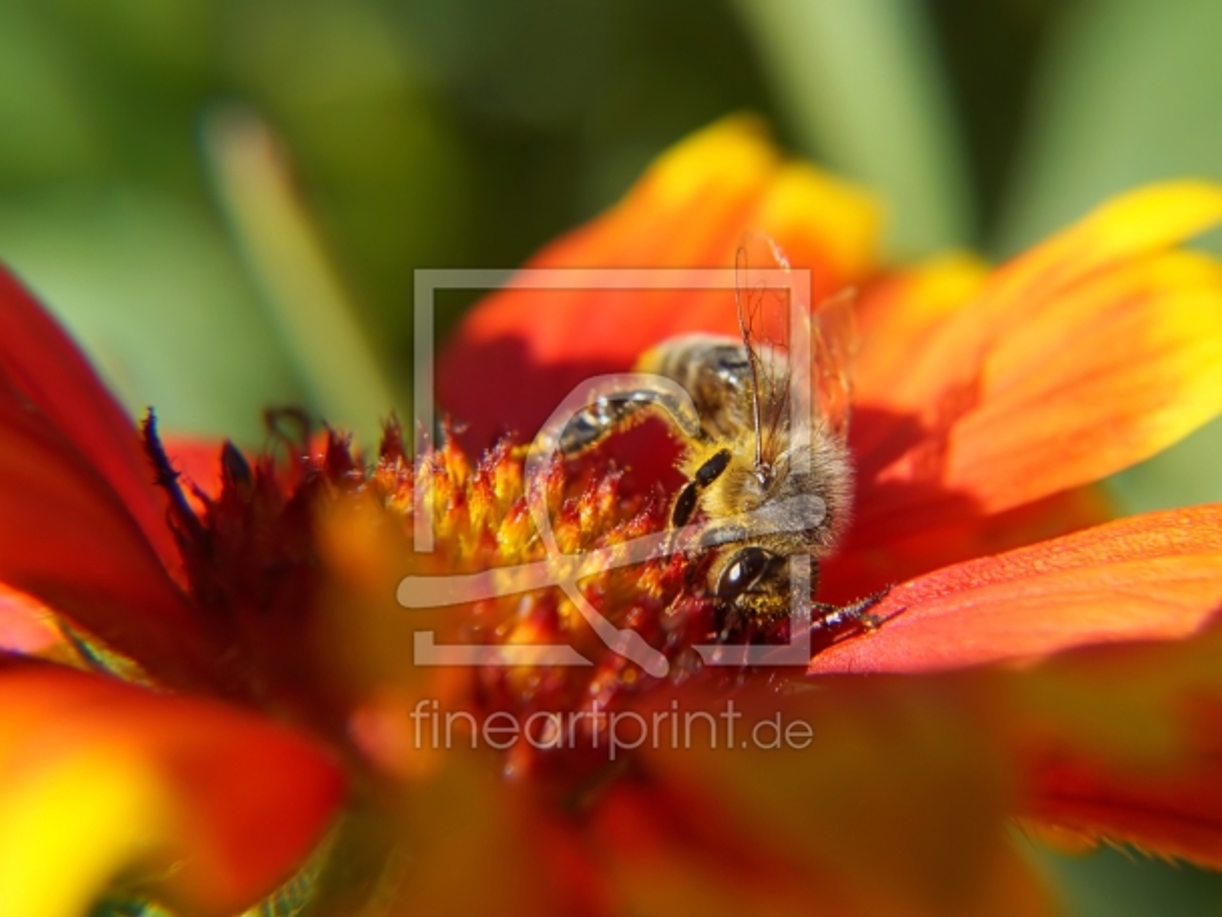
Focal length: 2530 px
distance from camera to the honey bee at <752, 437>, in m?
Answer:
About 0.086 metres from the camera.
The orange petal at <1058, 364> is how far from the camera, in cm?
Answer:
The camera is 8.7 centimetres from the orange petal at <1058, 364>.
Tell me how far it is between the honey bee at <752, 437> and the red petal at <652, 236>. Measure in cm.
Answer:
About 2.0 centimetres, straight-line.
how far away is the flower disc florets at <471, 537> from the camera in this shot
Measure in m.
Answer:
It's about 0.084 metres away.
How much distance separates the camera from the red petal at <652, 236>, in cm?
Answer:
It's about 10.3 centimetres away.
